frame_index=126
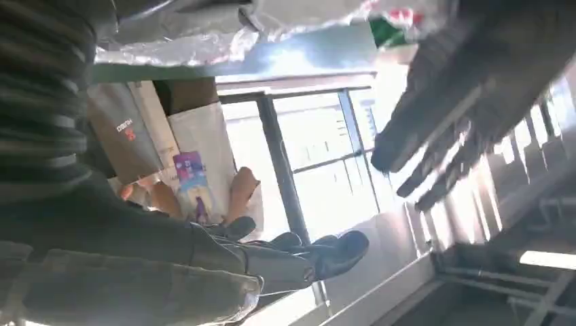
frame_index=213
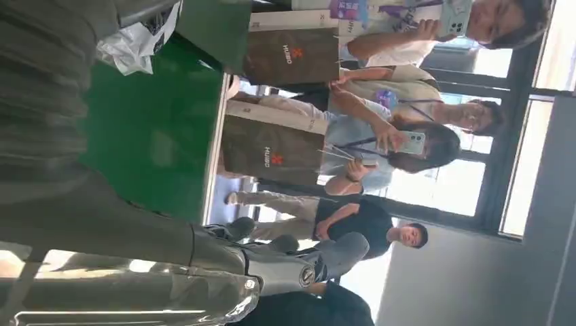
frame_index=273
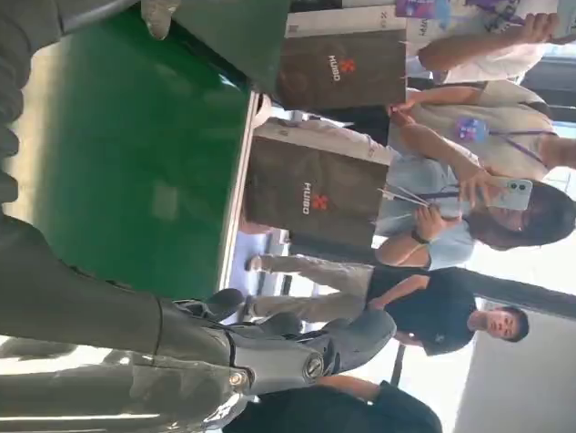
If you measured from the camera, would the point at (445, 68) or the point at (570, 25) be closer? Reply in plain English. Of the point at (445, 68) and the point at (570, 25), the lower depth value goes to the point at (570, 25).
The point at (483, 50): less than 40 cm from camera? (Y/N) N
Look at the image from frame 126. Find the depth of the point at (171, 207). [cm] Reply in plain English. The camera is separated from the point at (171, 207) by 100.8 cm.
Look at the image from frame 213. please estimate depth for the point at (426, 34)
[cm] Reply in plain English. From the lens, the point at (426, 34) is about 86.2 cm away.
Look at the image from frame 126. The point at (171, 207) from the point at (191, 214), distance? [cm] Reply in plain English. In the real scene, the point at (171, 207) and the point at (191, 214) are separated by 7.3 cm, point to point.
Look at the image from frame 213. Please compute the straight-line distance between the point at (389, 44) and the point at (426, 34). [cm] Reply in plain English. The point at (389, 44) and the point at (426, 34) sit about 12.5 cm from each other.
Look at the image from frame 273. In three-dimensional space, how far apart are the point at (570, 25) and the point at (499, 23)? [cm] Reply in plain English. Going straight from the point at (570, 25) to the point at (499, 23) covers 17.7 cm.
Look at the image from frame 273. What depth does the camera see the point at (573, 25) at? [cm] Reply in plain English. The point at (573, 25) is at a depth of 77.5 cm.
